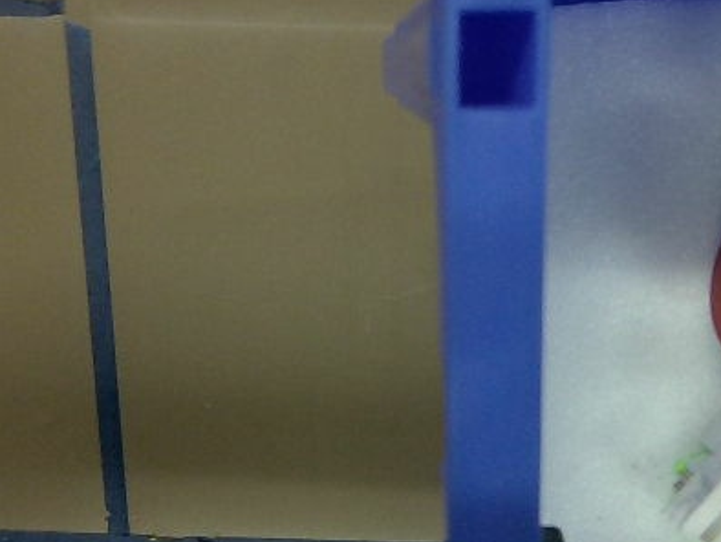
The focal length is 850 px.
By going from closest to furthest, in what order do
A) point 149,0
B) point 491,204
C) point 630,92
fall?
point 491,204
point 630,92
point 149,0

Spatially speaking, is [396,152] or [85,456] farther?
[85,456]

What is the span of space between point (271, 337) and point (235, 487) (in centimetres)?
7.5

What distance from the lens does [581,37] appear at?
212 mm

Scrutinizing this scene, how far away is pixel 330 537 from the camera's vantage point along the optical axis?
1.297 ft

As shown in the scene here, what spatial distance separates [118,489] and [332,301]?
0.136 m

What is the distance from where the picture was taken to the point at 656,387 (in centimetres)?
23.2

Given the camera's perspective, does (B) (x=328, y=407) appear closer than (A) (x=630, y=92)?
No

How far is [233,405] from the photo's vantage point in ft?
1.265

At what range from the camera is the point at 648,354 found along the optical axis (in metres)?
0.231

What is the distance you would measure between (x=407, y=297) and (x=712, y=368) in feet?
0.522

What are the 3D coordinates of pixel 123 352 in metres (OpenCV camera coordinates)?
(-0.104, 0.036, 0.386)

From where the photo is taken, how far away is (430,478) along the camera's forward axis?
1.256ft

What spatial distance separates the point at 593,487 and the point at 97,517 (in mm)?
256

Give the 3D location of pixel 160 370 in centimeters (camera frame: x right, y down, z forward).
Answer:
(-8.8, 4.4, 38.6)

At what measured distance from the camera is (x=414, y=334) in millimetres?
369

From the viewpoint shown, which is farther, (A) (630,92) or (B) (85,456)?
(B) (85,456)

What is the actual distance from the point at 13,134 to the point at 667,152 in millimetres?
272

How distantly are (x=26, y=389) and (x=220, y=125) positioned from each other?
14.9 centimetres

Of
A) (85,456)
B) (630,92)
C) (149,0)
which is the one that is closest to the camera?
(630,92)

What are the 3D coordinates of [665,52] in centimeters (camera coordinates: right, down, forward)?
(7.8, -5.6, 21.1)

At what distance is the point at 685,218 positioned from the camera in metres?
0.221

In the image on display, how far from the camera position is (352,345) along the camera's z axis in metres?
0.373
